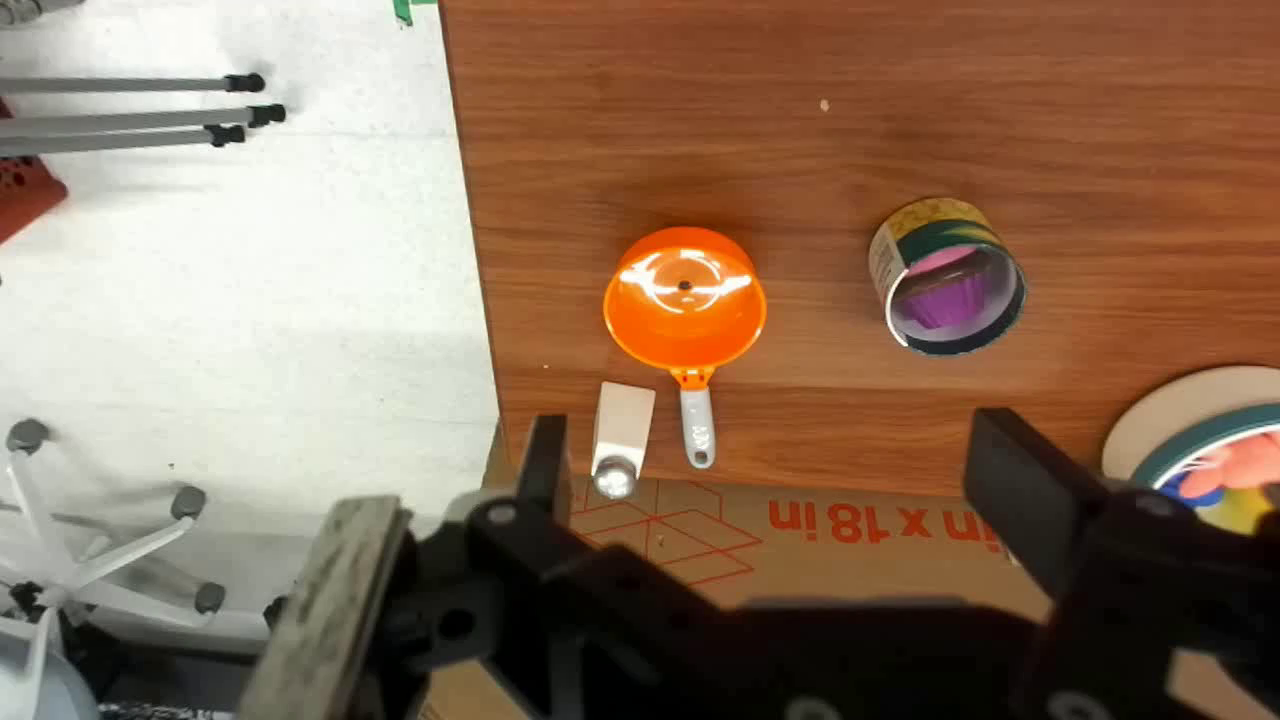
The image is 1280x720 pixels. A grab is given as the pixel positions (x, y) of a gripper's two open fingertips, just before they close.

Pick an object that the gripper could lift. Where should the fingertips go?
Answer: [[862, 308], [1025, 232]]

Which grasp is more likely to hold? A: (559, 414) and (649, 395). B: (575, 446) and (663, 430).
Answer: B

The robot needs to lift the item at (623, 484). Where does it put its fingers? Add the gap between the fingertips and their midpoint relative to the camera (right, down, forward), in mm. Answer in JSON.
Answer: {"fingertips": [[577, 454], [665, 434]], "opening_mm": 58, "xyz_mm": [-10, 51, 445]}

